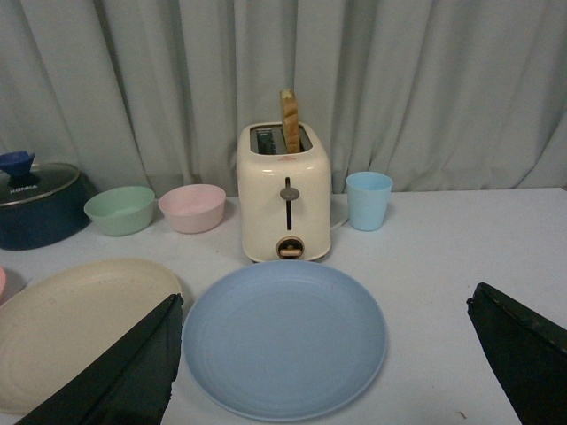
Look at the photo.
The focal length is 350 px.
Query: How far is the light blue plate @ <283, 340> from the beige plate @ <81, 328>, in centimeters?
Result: It's about 24.6 cm.
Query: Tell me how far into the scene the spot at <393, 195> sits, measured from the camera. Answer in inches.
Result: About 28.2 in.
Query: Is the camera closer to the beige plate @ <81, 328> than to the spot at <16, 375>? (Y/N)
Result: N
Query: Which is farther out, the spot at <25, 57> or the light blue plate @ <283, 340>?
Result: The spot at <25, 57> is further away.
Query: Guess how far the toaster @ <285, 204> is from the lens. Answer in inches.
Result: Close to 18.3 in.
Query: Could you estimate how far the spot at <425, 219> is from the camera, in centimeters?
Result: Roughly 63.4 cm.
